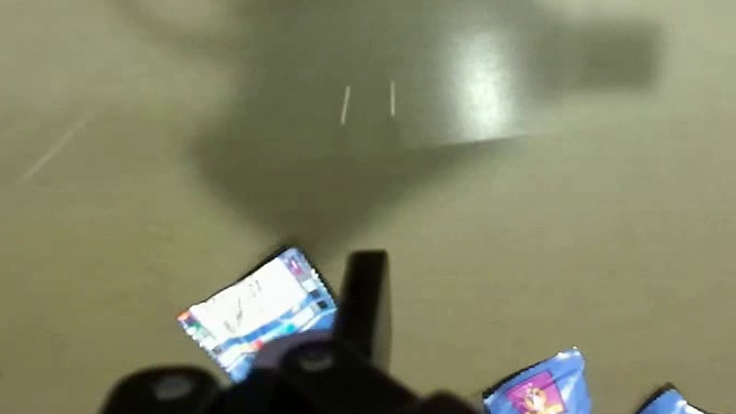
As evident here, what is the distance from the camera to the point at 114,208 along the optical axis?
40.5 cm

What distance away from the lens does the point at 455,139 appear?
1.248ft

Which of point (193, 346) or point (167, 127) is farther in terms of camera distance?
point (193, 346)

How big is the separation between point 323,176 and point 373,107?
4.2 centimetres

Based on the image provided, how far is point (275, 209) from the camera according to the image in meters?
0.401

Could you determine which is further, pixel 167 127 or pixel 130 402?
pixel 167 127

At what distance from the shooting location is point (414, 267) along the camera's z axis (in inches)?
16.20

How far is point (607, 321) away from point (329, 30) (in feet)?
0.688

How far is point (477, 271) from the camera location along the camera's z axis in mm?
411

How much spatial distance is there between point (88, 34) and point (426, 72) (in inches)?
5.79

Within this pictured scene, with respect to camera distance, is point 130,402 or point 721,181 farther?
point 721,181

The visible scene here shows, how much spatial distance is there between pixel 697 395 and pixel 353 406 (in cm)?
39.3

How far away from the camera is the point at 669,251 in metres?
0.401

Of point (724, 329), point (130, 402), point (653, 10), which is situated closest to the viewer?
point (130, 402)

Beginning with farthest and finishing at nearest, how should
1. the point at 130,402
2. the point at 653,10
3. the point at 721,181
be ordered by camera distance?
the point at 721,181
the point at 653,10
the point at 130,402

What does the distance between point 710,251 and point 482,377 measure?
13.9 cm

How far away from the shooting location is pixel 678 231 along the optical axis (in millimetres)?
396

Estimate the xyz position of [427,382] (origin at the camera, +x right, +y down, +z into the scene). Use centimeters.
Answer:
(3.3, 9.6, 44.3)

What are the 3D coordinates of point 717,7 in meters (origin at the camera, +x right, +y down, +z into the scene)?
(0.156, -0.089, 0.346)

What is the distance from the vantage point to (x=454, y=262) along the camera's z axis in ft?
1.343

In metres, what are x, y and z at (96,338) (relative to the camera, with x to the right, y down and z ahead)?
(-0.139, 0.068, 0.439)

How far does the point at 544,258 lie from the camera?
0.406 metres

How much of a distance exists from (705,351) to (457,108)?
7.80 inches
